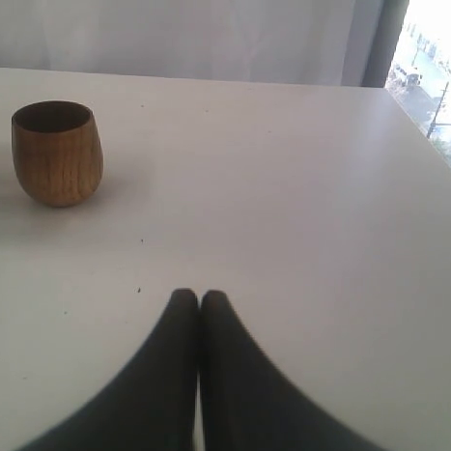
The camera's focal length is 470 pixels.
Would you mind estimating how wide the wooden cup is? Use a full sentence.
Width-wise, the wooden cup comes in at 8.0 cm.

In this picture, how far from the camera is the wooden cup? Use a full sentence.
The wooden cup is at a depth of 41.9 cm.

